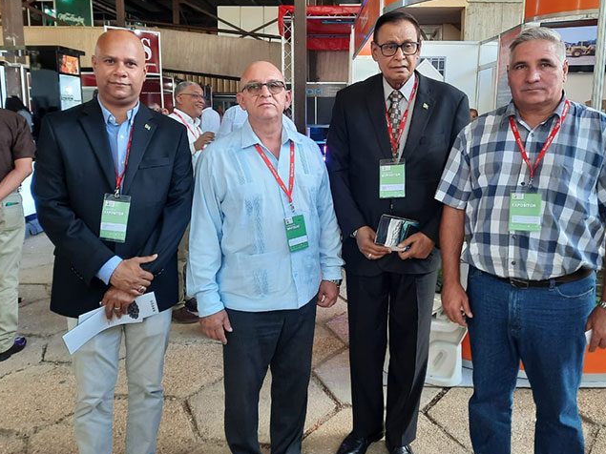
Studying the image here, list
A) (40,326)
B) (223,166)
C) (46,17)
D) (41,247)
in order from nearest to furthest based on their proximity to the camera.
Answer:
(223,166) < (40,326) < (41,247) < (46,17)

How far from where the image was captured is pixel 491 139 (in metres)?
1.72

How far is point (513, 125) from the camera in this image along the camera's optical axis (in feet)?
5.57

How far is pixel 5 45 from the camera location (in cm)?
735

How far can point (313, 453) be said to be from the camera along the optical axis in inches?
92.6

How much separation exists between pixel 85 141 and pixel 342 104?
98 cm

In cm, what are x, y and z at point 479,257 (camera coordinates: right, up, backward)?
(61, -10, -177)

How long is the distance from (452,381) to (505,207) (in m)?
1.54

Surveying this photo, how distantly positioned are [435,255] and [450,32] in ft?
45.2

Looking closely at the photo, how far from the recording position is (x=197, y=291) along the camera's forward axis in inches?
72.9

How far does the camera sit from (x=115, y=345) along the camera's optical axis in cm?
196

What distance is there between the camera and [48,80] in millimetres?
8279

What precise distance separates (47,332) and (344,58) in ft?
28.0

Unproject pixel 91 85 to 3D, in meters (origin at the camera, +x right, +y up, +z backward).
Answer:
(-4.27, 2.86, -10.77)

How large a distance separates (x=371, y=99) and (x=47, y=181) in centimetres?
121

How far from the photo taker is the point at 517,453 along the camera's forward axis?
7.57ft

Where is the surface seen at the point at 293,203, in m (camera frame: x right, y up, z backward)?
(-0.03, 0.08, -1.88)

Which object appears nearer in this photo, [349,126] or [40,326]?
[349,126]

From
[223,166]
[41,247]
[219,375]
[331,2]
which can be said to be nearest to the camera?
[223,166]

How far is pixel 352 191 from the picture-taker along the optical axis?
6.90 ft

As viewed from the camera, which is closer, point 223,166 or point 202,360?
point 223,166

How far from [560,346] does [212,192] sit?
129cm

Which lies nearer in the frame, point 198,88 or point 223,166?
point 223,166
